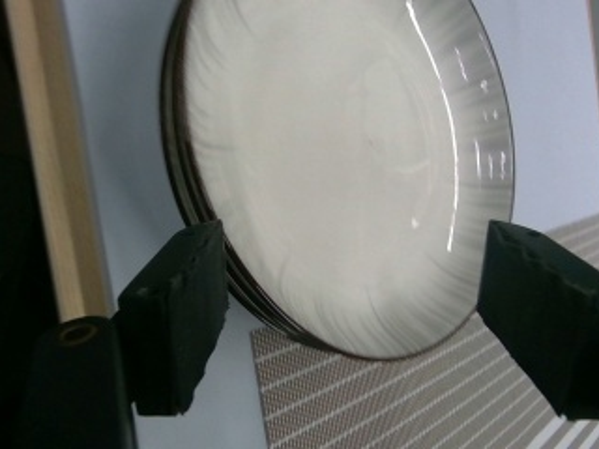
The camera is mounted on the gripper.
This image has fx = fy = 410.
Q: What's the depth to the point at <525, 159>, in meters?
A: 0.324 meters.
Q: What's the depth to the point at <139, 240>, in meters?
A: 0.148 meters.
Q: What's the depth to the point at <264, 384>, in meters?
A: 0.175 meters.
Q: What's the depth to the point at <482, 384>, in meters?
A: 0.274 meters.
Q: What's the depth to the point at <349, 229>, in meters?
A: 0.190 meters.
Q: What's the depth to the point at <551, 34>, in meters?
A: 0.365 meters.
